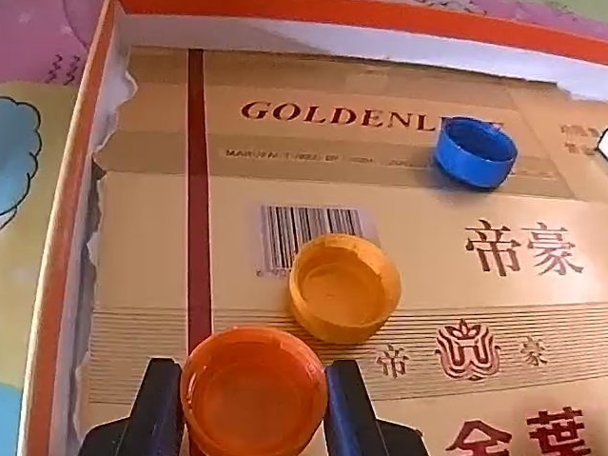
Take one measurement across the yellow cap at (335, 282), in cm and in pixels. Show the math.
Real size ≈ 3.1 cm
Edges: (300, 248), (380, 327)
Size in the image = √((380 − 300)² + (327 − 248)²) = 112 px
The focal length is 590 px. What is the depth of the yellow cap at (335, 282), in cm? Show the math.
Depth = focal length × real size / size in the image = 590 × 3.1 / 112 = 16.3 cm
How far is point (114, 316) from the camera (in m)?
0.154
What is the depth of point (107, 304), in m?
0.156
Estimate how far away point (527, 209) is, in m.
0.202
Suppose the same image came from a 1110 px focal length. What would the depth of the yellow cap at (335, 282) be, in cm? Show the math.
Depth = focal length × real size / size in the image = 1110 × 3.1 / 112 = 30.7 cm
